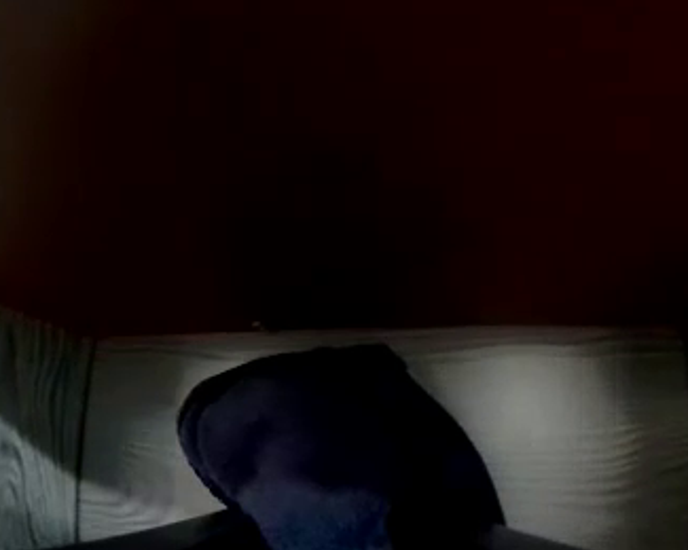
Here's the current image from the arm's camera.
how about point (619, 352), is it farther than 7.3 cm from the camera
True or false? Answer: true
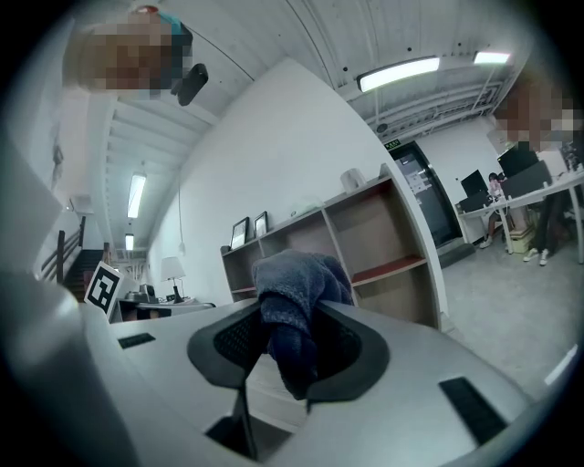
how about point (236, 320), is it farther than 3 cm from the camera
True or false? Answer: true
